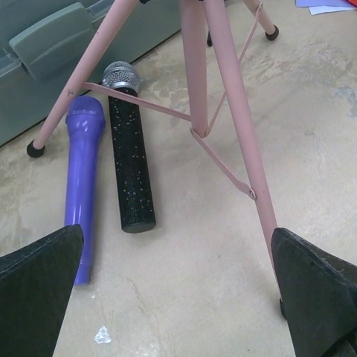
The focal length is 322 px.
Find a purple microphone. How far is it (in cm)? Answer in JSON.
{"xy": [82, 171], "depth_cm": 37.8}
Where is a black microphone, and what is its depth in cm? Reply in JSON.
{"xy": [130, 160], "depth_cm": 37.7}
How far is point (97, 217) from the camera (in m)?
0.388
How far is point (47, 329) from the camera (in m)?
0.112
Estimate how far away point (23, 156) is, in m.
0.429
